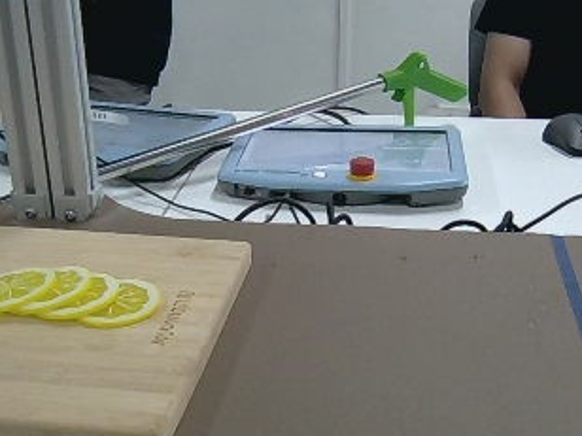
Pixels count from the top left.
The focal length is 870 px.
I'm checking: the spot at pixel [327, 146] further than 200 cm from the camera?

No.

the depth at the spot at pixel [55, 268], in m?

0.600 m.

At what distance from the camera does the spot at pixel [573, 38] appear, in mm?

1649 mm.

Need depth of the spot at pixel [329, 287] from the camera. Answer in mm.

611 mm.

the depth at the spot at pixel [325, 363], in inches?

20.4 in.

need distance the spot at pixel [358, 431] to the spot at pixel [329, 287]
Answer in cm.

16.7 cm.

